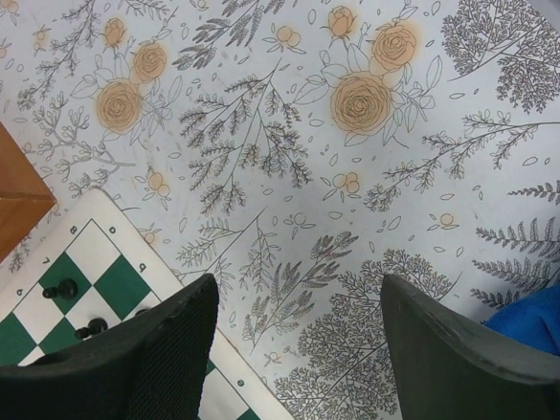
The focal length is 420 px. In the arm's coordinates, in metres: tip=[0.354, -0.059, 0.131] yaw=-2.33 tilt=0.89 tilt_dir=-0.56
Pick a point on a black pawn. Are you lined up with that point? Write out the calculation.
Black pawn: pixel (66, 291)
Spot straight below the gripper: (349, 260)
Error right in the picture ≈ -0.217 m
Error up in the picture ≈ -0.027 m
Picture right, in the arm's axes = (cos(yaw), sin(yaw)) = (cos(-2.33), sin(-2.33)) = (-0.688, -0.725)
Picture up, in the arm's axes = (-sin(yaw), cos(yaw)) = (0.725, -0.688)
Move = error right · picture right + error up · picture up = -0.217 · (-0.688, -0.725) + (-0.027) · (0.725, -0.688) = (0.130, 0.176) m
New position = tip + move = (0.354, -0.059) + (0.130, 0.176) = (0.484, 0.117) m
Distance to move = √(0.130² + 0.176²) = 0.219 m
Lined up (within 0.02 m)? 0.219 ≥ 0.02, so no
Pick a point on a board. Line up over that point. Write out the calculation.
Board: pixel (94, 251)
Spot straight below the gripper: (349, 260)
Error right in the picture ≈ -0.197 m
Error up in the picture ≈ 0.004 m
Picture right, in the arm's axes = (cos(yaw), sin(yaw)) = (cos(-2.33), sin(-2.33)) = (-0.688, -0.725)
Picture up, in the arm's axes = (-sin(yaw), cos(yaw)) = (0.725, -0.688)
Move = error right · picture right + error up · picture up = -0.197 · (-0.688, -0.725) + 0.004 · (0.725, -0.688) = (0.138, 0.140) m
New position = tip + move = (0.354, -0.059) + (0.138, 0.140) = (0.492, 0.081) m
Distance to move = √(0.138² + 0.140²) = 0.197 m
Lined up before moving (within 0.02 m)? 0.197 ≥ 0.02, so no
